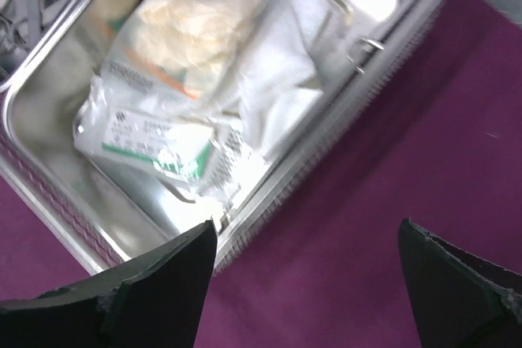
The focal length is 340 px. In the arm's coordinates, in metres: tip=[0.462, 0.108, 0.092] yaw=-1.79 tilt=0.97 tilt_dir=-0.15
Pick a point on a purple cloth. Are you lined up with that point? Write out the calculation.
Purple cloth: pixel (491, 150)
Where the gripper would land if it went straight down: (320, 225)
Error right in the picture ≈ 0.110 m
Error up in the picture ≈ 0.047 m
Picture right, in the arm's axes = (cos(yaw), sin(yaw)) = (cos(-1.79), sin(-1.79)) = (-0.217, -0.976)
Picture up, in the arm's axes = (-sin(yaw), cos(yaw)) = (0.976, -0.217)
Move = error right × picture right + error up × picture up = 0.110 × (-0.217, -0.976) + 0.047 × (0.976, -0.217) = (0.022, -0.118) m
New position = tip + move = (0.462, 0.108) + (0.022, -0.118) = (0.484, -0.010) m
Length of the move = √(0.022² + (-0.118)²) = 0.120 m
Lined up (within 0.02 m)? 0.120 ≥ 0.02, so no
